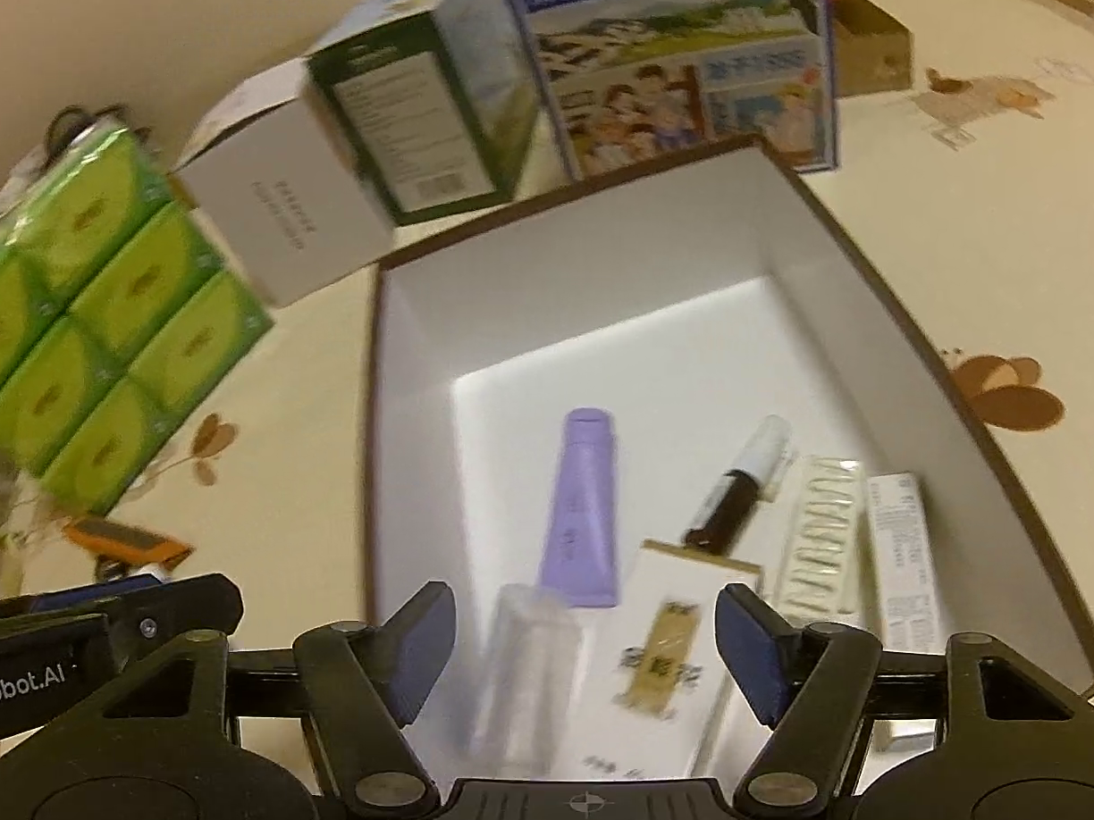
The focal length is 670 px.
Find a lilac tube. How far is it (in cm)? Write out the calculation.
Pixel: (584, 506)
Edge pixels: (578, 408), (578, 607)
Size in pixels = 607 − 408 = 199 px
True size ≈ 11.2 cm
Distance from the camera = focal length × true size ÷ size in pixels = 670 × 11.2 ÷ 199 = 37.7 cm
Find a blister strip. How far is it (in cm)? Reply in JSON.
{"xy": [823, 540], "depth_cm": 28.6}
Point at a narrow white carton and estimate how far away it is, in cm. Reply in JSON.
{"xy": [899, 552], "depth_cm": 27.4}
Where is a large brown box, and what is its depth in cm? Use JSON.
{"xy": [926, 355], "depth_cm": 24.6}
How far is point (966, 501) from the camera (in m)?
0.241
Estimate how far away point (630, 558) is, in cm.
35.5
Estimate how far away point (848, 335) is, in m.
0.338
